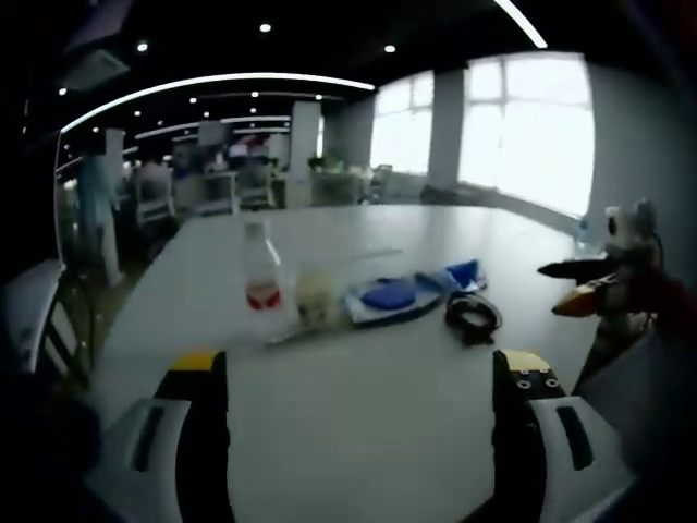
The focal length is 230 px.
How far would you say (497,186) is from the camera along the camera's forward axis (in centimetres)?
219.5

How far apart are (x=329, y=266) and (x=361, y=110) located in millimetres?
5154

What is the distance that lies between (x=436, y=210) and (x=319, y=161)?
8.897 ft

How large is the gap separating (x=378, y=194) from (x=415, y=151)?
1206mm

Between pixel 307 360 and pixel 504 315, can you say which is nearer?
pixel 307 360

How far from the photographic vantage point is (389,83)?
139.10 inches

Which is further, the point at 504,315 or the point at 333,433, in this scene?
the point at 504,315

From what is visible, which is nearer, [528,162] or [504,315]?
[504,315]

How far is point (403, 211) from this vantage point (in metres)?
1.184

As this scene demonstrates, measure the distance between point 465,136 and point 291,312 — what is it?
3.020m

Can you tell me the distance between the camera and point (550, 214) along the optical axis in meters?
1.648

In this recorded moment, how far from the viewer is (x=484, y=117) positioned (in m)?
2.119

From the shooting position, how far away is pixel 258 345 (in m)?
0.292

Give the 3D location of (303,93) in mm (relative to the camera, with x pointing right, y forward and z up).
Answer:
(-1207, 4128, 3625)

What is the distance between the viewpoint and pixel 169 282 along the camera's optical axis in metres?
0.398

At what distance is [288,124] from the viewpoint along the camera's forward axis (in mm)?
5220

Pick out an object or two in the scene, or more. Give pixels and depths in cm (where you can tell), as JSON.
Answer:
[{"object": "blue packet", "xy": [463, 274], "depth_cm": 49.5}, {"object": "blue disc", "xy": [388, 298], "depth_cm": 41.2}, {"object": "coiled black cable", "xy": [472, 314]}, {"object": "pale cup", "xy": [314, 298], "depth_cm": 30.7}, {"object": "red label", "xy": [264, 295], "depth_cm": 27.0}, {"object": "white table", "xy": [361, 458]}]

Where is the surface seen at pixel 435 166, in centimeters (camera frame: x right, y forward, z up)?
(110.9, 300.3, 128.1)
